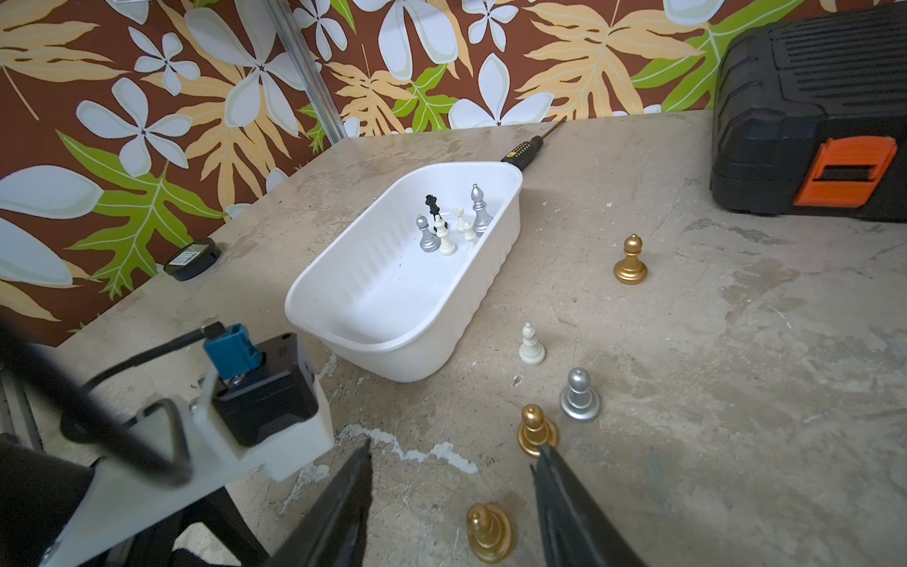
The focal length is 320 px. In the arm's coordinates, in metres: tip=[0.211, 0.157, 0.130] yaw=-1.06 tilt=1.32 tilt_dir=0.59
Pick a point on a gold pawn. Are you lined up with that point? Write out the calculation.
Gold pawn: at (488, 532)
Going straight down, the gripper lands at: (513, 555)
Gap right in the picture ≈ -0.011 m
Gap up in the picture ≈ 0.007 m
Picture right, in the arm's axes = (cos(yaw), sin(yaw)) = (cos(-1.06), sin(-1.06)) = (0.489, -0.872)
Picture up, in the arm's axes = (-sin(yaw), cos(yaw)) = (0.872, 0.489)
Move = gap right × picture right + gap up × picture up = -0.011 × (0.489, -0.872) + 0.007 × (0.872, 0.489) = (0.001, 0.013) m
Target = tip + move = (0.211, 0.157) + (0.001, 0.013) = (0.212, 0.170) m
Distance to move = √(0.001² + 0.013²) = 0.013 m
Lined up (within 0.02 m)? 0.013 < 0.02, so yes
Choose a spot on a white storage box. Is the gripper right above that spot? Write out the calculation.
White storage box: at (382, 304)
Going straight down, the gripper lands at: (513, 555)
Gap right in the picture ≈ -0.113 m
Gap up in the picture ≈ 0.202 m
Picture right, in the arm's axes = (cos(yaw), sin(yaw)) = (cos(-1.06), sin(-1.06)) = (0.489, -0.872)
Picture up, in the arm's axes = (-sin(yaw), cos(yaw)) = (0.872, 0.489)
Move = gap right × picture right + gap up × picture up = -0.113 × (0.489, -0.872) + 0.202 × (0.872, 0.489) = (0.121, 0.197) m
Target = tip + move = (0.211, 0.157) + (0.121, 0.197) = (0.332, 0.354) m
Distance to move = √(0.121² + 0.197²) = 0.231 m
Lined up (within 0.02 m)? 0.231 ≥ 0.02, so no
